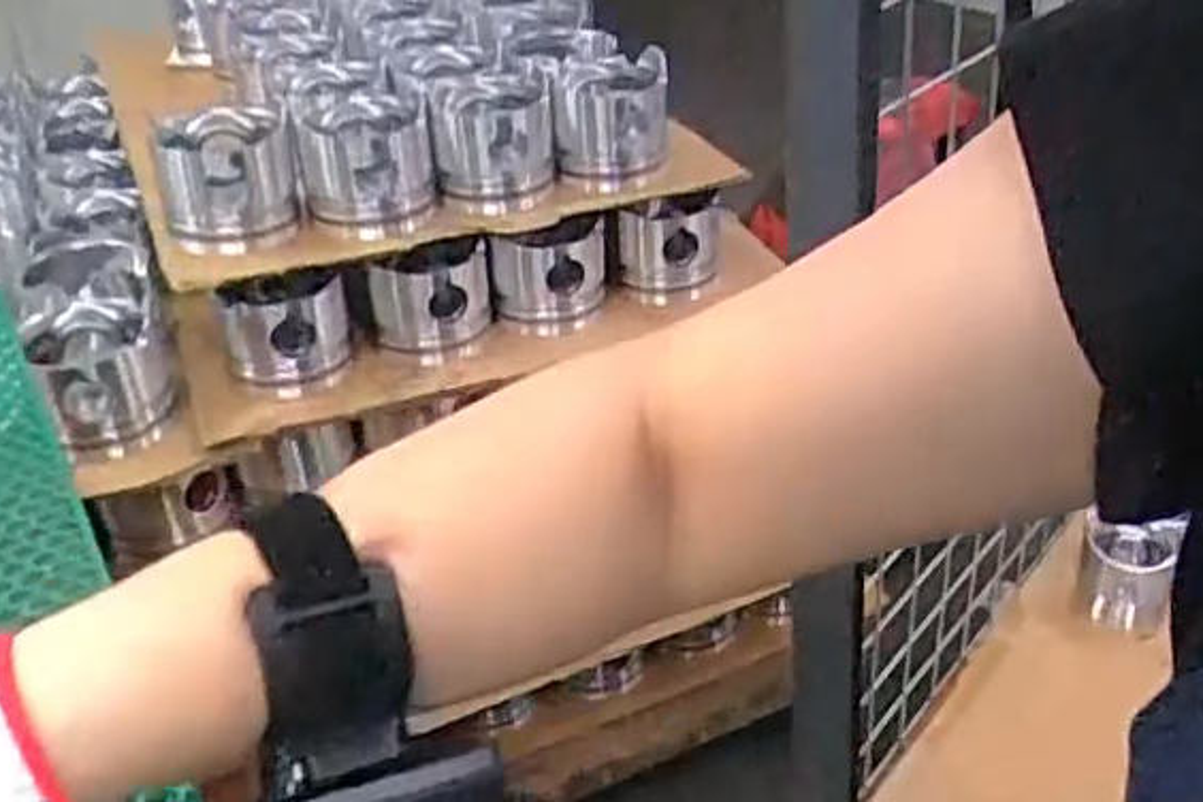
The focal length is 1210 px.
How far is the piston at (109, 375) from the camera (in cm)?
82.4
